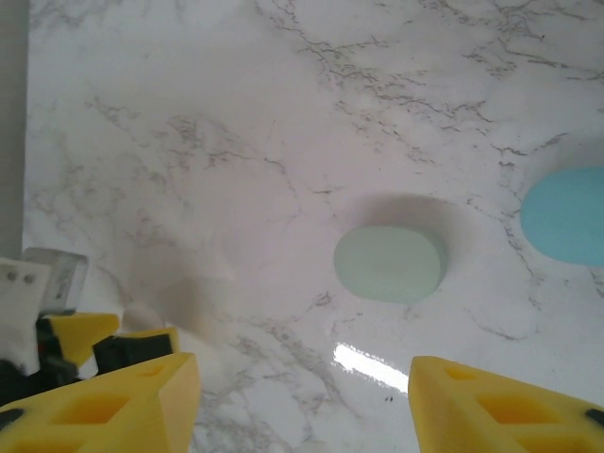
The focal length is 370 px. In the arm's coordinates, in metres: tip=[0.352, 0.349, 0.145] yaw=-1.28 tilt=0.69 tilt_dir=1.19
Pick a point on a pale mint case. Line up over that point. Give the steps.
Pale mint case: pixel (390, 262)
Where the gripper would land: (427, 291)
Error right in the picture ≈ -0.019 m
Error up in the picture ≈ 0.013 m
Picture right, in the arm's axes = (cos(yaw), sin(yaw)) = (cos(-1.28), sin(-1.28)) = (0.287, -0.958)
Picture up, in the arm's axes = (-sin(yaw), cos(yaw)) = (0.958, 0.287)
Move = error right × picture right + error up × picture up = -0.019 × (0.287, -0.958) + 0.013 × (0.958, 0.287) = (0.007, 0.022) m
Goal = tip + move = (0.352, 0.349) + (0.007, 0.022) = (0.359, 0.371) m
Distance to move = √(0.007² + 0.022²) = 0.023 m
Lined up already (within 0.02 m)? 0.023 ≥ 0.02, so no
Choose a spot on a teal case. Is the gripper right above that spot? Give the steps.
Teal case: pixel (564, 215)
Where the gripper would land: (427, 291)
Error right in the picture ≈ 0.056 m
Error up in the picture ≈ 0.038 m
Picture right, in the arm's axes = (cos(yaw), sin(yaw)) = (cos(-1.28), sin(-1.28)) = (0.287, -0.958)
Picture up, in the arm's axes = (-sin(yaw), cos(yaw)) = (0.958, 0.287)
Move = error right × picture right + error up × picture up = 0.056 × (0.287, -0.958) + 0.038 × (0.958, 0.287) = (0.052, -0.043) m
Goal = tip + move = (0.352, 0.349) + (0.052, -0.043) = (0.404, 0.306) m
Distance to move = √(0.052² + (-0.043)²) = 0.067 m
Lined up (within 0.02 m)? 0.067 ≥ 0.02, so no
